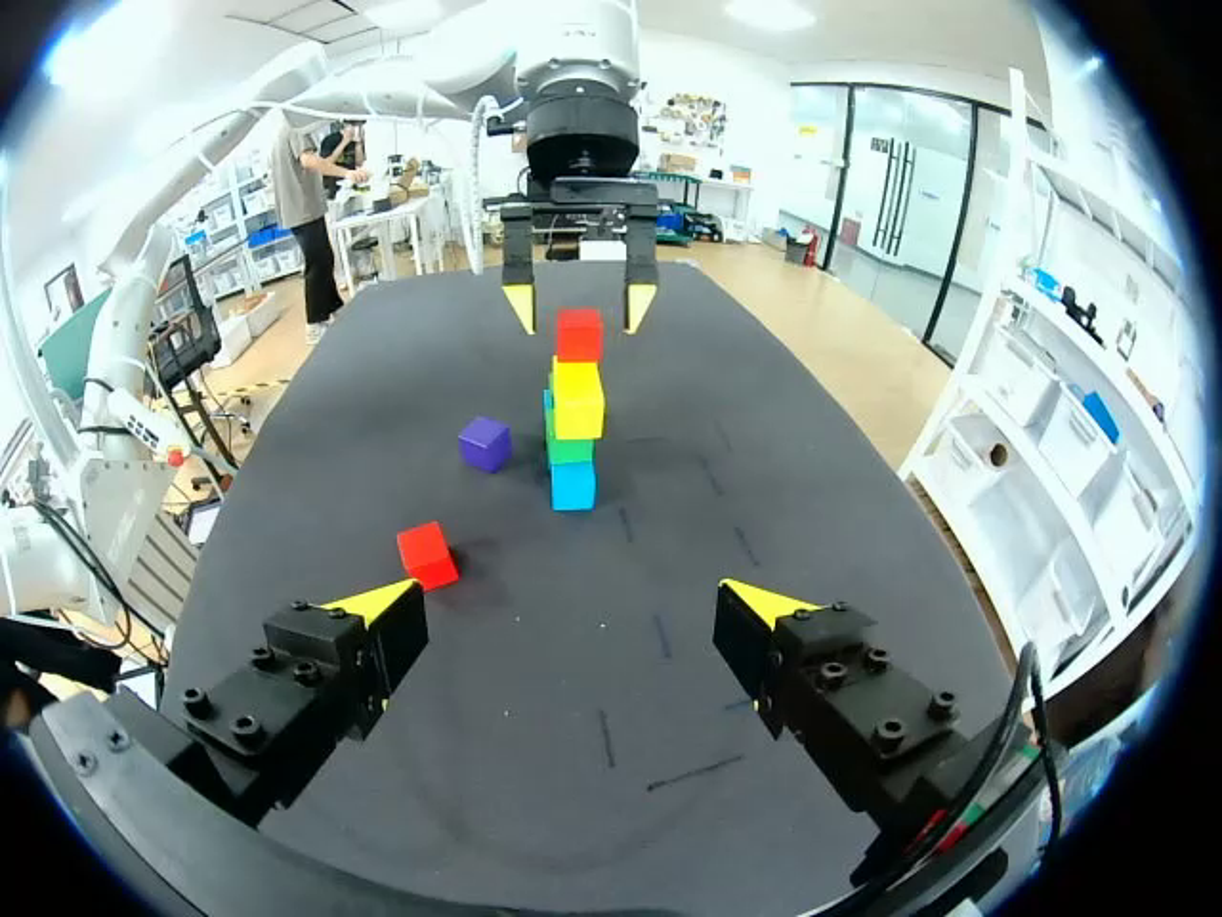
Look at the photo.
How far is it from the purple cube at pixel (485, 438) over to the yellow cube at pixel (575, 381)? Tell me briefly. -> Approximately 3.7 inches.
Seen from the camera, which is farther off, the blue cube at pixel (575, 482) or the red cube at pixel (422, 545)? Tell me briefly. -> The blue cube, it's more distant.
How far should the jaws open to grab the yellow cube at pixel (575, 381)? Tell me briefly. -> That'd be about 1.2 inches.
